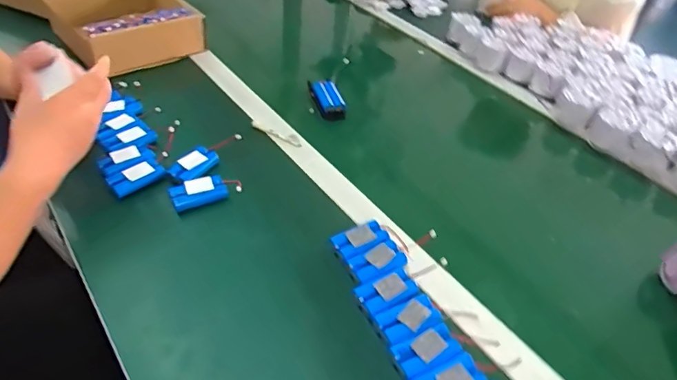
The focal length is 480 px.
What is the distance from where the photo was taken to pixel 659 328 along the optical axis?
22.64 inches

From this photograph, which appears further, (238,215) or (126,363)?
(238,215)

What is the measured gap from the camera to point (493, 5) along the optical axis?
1171mm

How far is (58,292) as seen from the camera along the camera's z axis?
0.652m

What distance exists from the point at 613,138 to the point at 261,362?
653 mm

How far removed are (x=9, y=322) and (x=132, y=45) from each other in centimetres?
48.3

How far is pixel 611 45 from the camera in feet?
3.276

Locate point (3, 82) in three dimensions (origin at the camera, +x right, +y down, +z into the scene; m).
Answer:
(-0.519, -0.166, 0.740)

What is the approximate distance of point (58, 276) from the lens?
656 millimetres

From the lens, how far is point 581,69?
890 millimetres

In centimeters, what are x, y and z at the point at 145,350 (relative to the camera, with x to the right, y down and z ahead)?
(-18.7, 15.5, 46.4)

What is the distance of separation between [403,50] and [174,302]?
1.216 m

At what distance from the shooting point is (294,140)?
2.394ft

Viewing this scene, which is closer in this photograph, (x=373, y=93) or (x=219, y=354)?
(x=219, y=354)

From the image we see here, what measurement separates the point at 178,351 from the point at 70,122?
0.269 metres

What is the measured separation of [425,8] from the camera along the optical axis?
1131 millimetres

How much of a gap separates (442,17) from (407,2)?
96 millimetres

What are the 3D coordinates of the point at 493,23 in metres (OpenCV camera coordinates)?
(0.332, -0.357, 1.025)

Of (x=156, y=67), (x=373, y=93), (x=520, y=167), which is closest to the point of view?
(x=156, y=67)

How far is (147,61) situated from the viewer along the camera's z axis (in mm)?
868

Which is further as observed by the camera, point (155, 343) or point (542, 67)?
point (542, 67)

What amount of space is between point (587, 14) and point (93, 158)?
114.3 cm

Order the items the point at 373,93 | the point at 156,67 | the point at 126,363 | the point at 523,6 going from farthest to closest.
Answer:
the point at 373,93 > the point at 523,6 > the point at 156,67 > the point at 126,363
